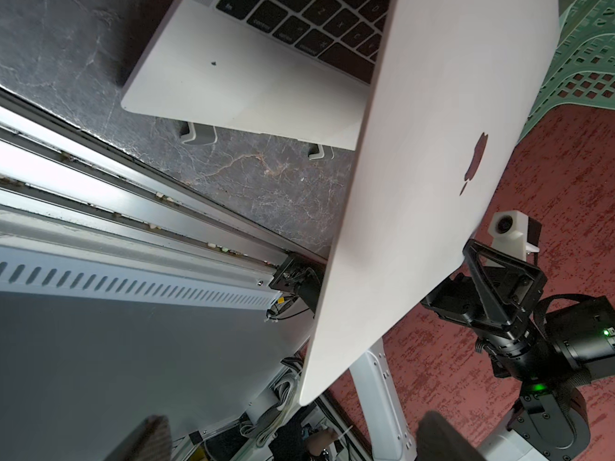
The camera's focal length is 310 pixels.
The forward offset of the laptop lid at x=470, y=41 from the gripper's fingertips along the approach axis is 0.080 meters.
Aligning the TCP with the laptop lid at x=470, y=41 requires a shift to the right.
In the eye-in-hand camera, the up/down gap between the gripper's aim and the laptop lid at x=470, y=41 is 0.101 meters up.
